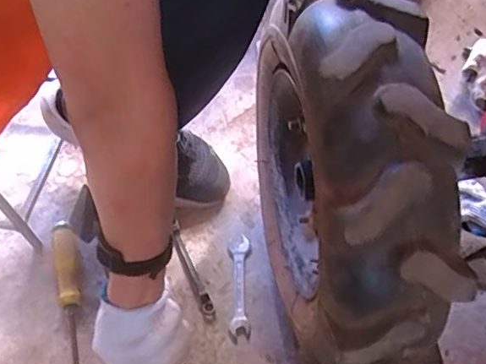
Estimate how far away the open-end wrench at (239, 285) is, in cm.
65.6
